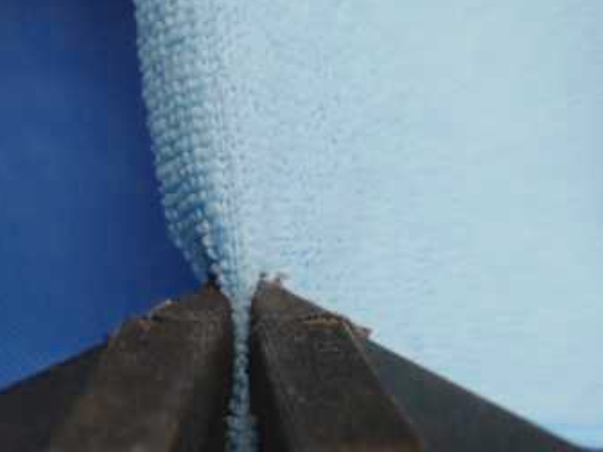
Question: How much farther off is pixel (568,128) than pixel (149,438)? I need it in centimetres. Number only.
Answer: 13.8

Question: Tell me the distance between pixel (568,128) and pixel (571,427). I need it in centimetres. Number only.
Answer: 6.1

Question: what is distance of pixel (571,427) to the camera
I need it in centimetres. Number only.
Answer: 23.4

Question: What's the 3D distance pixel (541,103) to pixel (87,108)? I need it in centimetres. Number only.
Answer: 9.2

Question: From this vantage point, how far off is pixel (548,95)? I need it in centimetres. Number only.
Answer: 23.5

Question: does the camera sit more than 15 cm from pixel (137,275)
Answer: yep

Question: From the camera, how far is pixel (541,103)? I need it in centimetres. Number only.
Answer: 23.4

